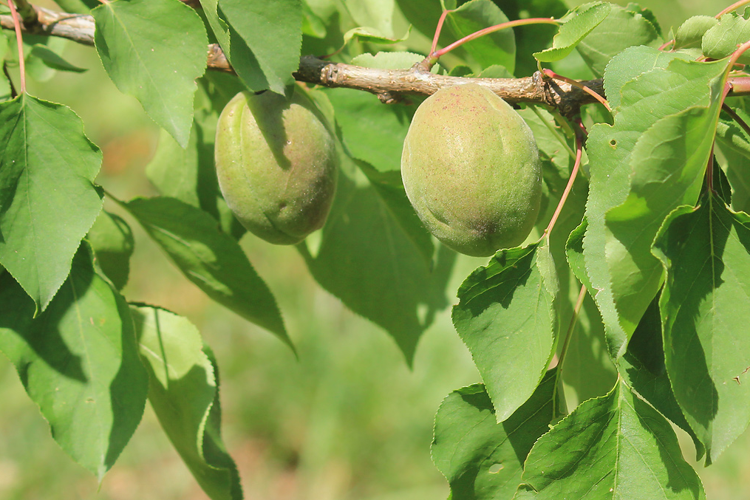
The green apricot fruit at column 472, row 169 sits 0.29 m from the camera.
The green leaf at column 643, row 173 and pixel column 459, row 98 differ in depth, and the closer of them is the green leaf at column 643, row 173.
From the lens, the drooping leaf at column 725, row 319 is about 0.26 m away.
